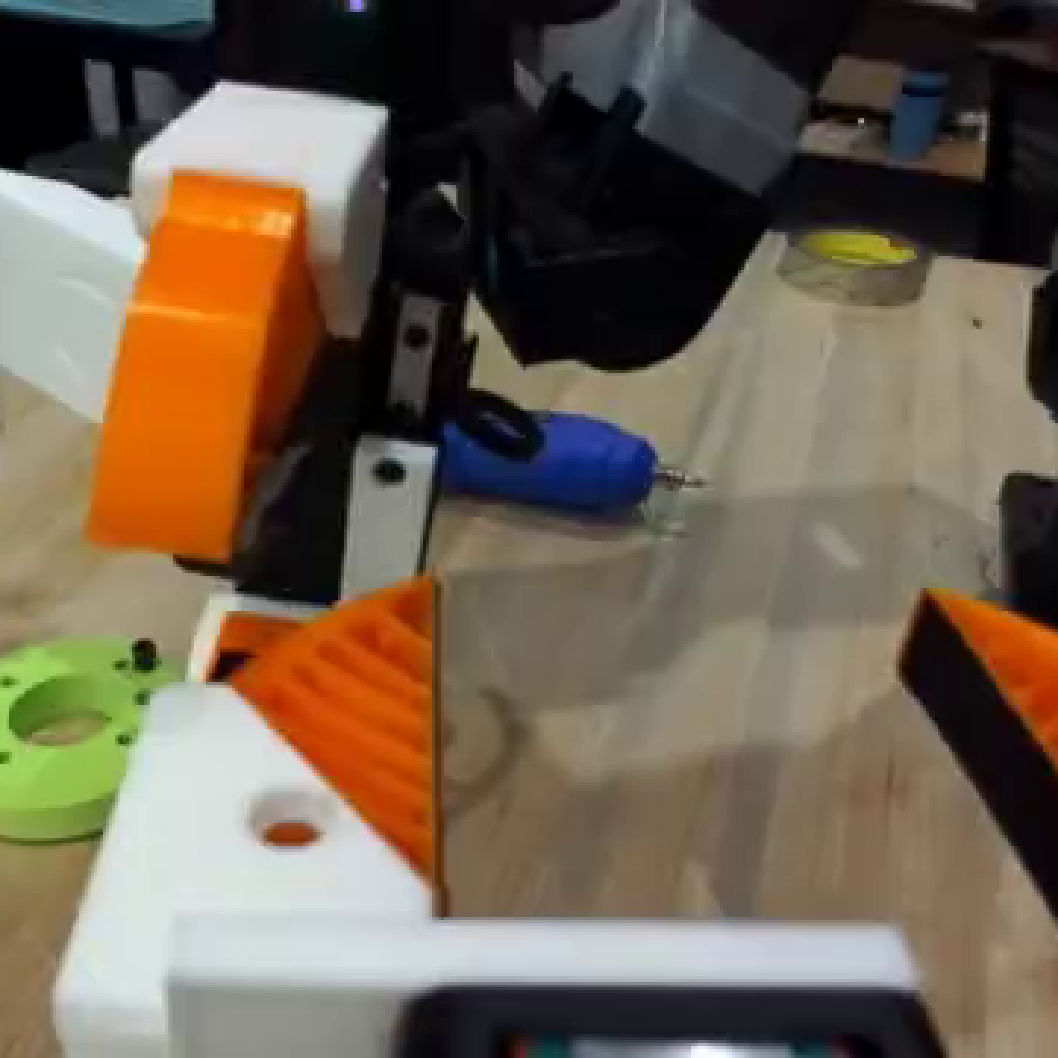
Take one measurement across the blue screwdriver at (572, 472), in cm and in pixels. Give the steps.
True size ≈ 4.5 cm
Edge pixels: (567, 509), (580, 416)
Size in pixels = √((580 - 567)² + (509 - 416)²) = 94 px
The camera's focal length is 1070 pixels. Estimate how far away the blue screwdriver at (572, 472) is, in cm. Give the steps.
Depth = focal length × true size / size in pixels = 1070 × 4.5 / 94 = 51.2 cm
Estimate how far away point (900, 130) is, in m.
1.88
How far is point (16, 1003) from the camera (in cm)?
30.6
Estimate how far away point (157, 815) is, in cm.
13.3
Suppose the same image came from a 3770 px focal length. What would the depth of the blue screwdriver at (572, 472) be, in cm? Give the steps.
Depth = focal length × true size / size in pixels = 3770 × 4.5 / 94 = 180.5 cm
